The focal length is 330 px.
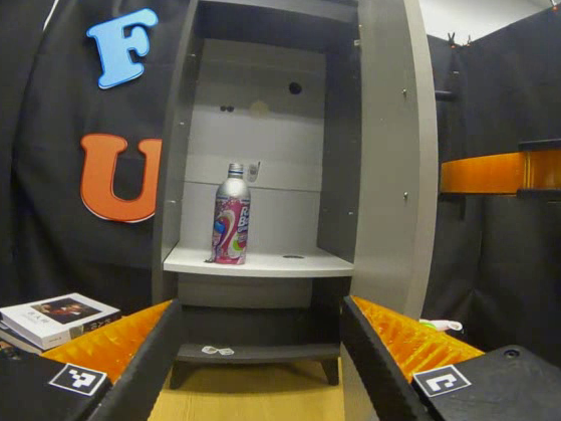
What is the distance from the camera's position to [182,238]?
74.7 cm

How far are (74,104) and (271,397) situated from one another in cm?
106.5

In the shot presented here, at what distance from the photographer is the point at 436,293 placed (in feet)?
3.594

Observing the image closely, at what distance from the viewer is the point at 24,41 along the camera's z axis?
641mm

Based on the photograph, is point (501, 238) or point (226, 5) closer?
point (226, 5)

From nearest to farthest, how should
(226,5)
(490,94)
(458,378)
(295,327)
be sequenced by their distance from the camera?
(458,378) < (226,5) < (295,327) < (490,94)

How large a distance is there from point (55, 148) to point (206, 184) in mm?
548

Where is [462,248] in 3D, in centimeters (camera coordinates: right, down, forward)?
(69.1, 19.2, 109.1)

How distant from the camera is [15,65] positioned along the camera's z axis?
64.5cm

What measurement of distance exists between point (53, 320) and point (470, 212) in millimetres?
1339

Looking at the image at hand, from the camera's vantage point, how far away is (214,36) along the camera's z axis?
2.271 ft

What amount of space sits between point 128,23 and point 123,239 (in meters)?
0.841

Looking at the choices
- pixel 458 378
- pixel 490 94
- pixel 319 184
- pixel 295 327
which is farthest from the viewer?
pixel 490 94

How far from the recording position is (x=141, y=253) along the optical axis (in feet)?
2.940

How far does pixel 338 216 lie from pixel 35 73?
3.531 ft

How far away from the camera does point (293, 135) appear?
0.791m

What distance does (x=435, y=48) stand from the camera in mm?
1126

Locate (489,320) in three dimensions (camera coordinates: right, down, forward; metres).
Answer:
(0.817, 0.534, 1.018)

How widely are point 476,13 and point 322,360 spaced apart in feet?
7.514

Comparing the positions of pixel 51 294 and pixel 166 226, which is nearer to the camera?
pixel 166 226

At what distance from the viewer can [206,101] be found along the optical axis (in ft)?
2.416

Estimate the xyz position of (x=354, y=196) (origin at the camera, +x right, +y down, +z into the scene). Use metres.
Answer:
(0.140, -0.027, 0.593)
